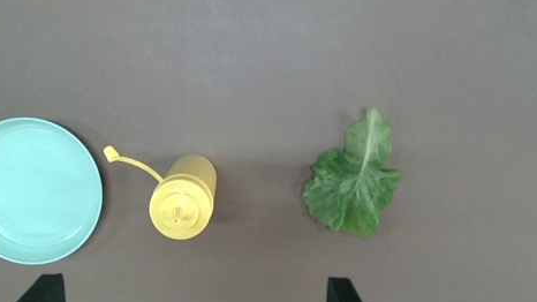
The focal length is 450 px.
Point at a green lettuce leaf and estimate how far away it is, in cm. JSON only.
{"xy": [348, 188], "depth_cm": 58.0}
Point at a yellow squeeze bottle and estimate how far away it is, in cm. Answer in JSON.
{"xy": [182, 202], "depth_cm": 43.3}
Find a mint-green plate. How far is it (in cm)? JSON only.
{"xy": [28, 181], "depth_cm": 60.3}
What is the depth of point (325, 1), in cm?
57.8
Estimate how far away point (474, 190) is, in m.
0.597
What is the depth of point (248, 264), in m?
0.615
